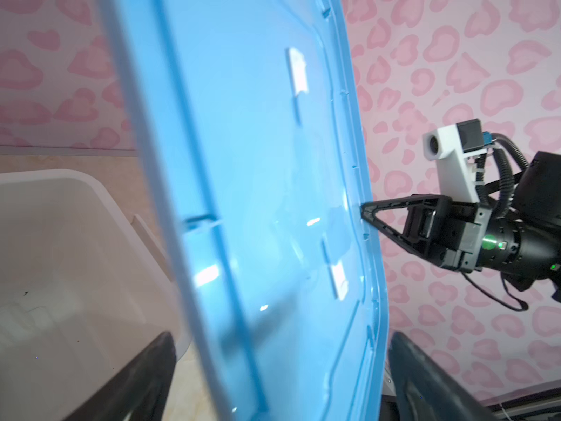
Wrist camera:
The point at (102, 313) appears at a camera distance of 31 centimeters.
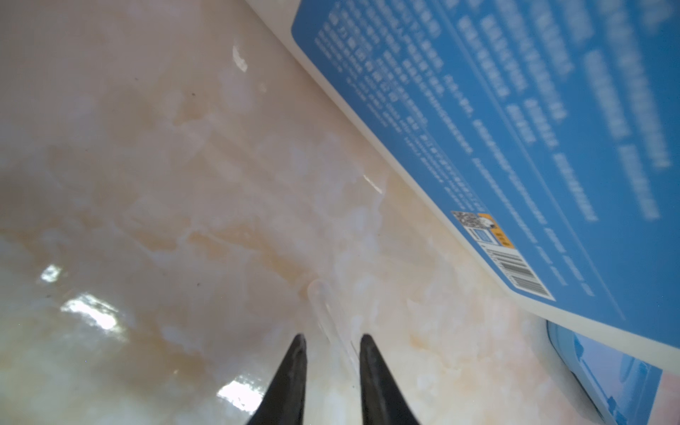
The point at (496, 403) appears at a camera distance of 18 centimeters.
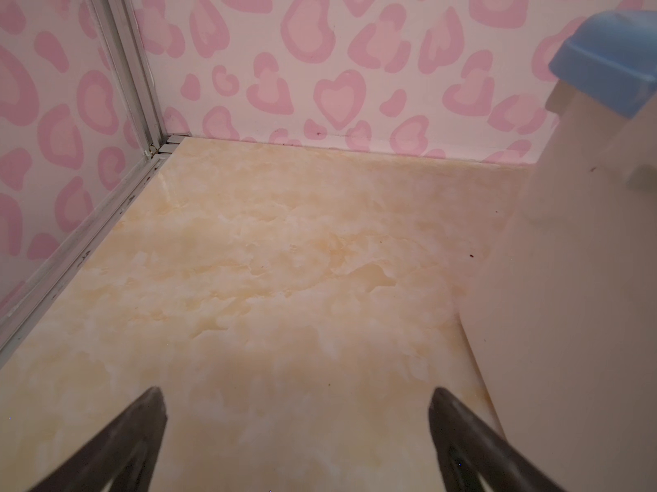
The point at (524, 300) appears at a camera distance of 17 centimeters.
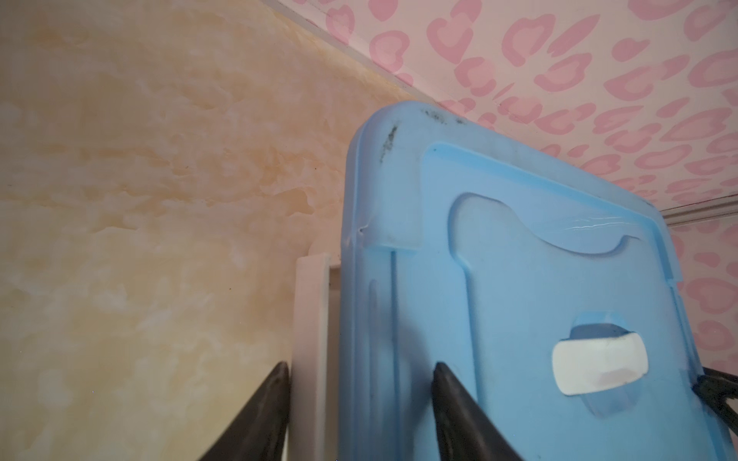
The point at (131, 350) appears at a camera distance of 19 centimeters.
